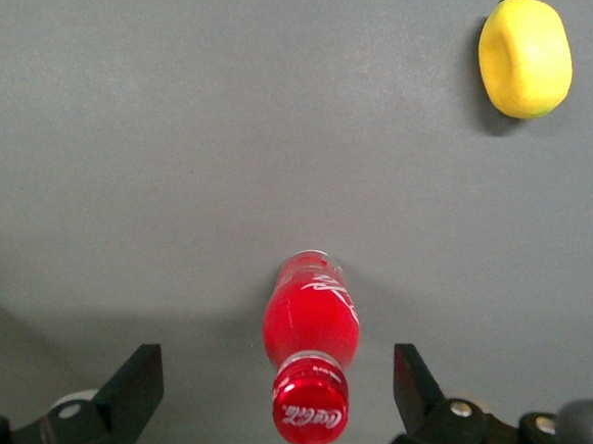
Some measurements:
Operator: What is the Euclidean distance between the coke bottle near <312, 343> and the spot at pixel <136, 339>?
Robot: The direct distance between the coke bottle near <312, 343> and the spot at pixel <136, 339> works out to 0.204m.
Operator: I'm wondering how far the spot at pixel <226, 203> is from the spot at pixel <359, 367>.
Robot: The estimated distance from the spot at pixel <226, 203> to the spot at pixel <359, 367> is 0.174m.
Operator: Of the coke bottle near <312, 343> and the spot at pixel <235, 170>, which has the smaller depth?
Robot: Measured from the camera, the closer of the coke bottle near <312, 343> and the spot at pixel <235, 170> is the coke bottle near <312, 343>.
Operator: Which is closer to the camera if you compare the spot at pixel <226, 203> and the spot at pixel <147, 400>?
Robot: Of the spot at pixel <226, 203> and the spot at pixel <147, 400>, nearest the camera position is the spot at pixel <147, 400>.
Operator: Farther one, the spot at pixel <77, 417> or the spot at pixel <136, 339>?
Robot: In terms of distance to the camera, between the spot at pixel <77, 417> and the spot at pixel <136, 339> the larger belongs to the spot at pixel <136, 339>.
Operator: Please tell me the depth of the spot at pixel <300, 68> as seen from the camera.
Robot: The picture puts the spot at pixel <300, 68> at a depth of 0.304m.
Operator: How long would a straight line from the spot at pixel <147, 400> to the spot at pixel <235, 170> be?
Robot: A string stretched from the spot at pixel <147, 400> to the spot at pixel <235, 170> would measure 0.207m.
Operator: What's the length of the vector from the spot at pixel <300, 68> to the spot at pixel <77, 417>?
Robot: The real-world distance between the spot at pixel <300, 68> and the spot at pixel <77, 417> is approximately 0.272m.
